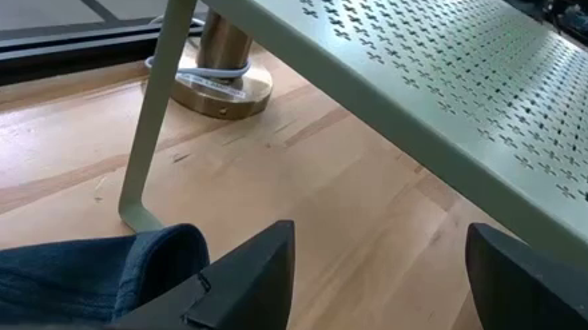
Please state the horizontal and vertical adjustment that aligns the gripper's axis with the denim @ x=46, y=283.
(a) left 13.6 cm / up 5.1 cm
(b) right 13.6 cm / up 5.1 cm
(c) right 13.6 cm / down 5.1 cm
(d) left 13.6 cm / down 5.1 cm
d
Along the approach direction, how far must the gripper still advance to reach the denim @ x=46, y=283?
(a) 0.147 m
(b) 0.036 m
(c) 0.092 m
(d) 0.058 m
d
